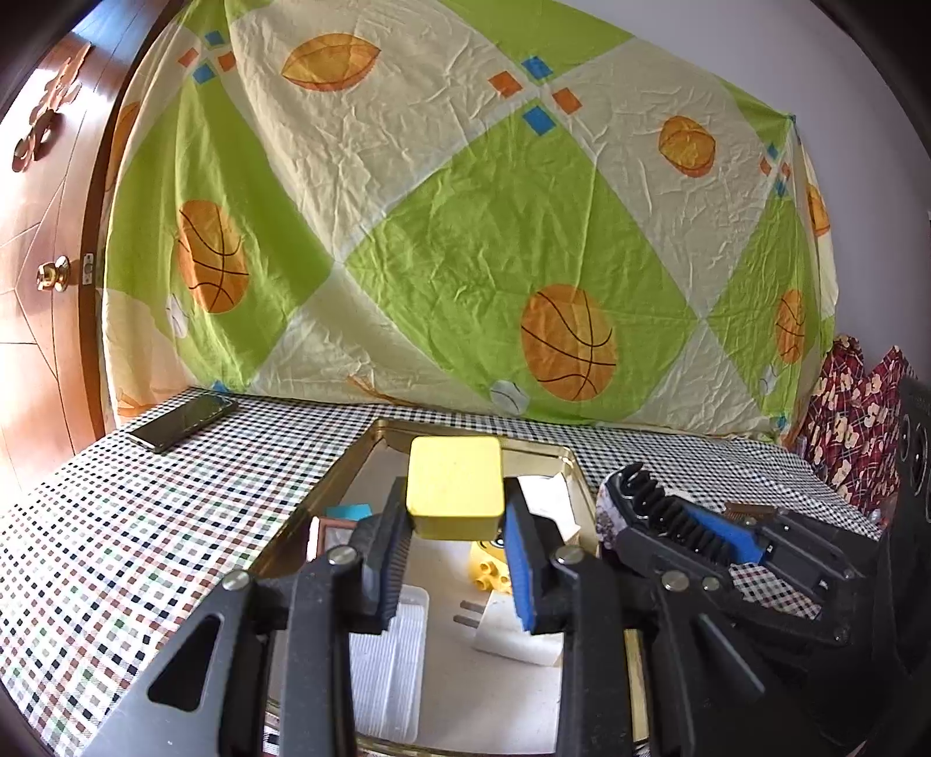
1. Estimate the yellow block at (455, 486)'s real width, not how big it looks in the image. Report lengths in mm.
Looks like 29 millimetres.
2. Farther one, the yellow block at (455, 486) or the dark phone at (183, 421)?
I think the dark phone.
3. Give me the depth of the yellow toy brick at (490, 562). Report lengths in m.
0.20 metres, roughly.
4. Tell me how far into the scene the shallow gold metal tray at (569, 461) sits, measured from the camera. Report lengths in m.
The camera is 0.32 metres from the shallow gold metal tray at (569, 461).
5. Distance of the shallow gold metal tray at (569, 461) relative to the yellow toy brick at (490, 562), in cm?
They're about 15 centimetres apart.
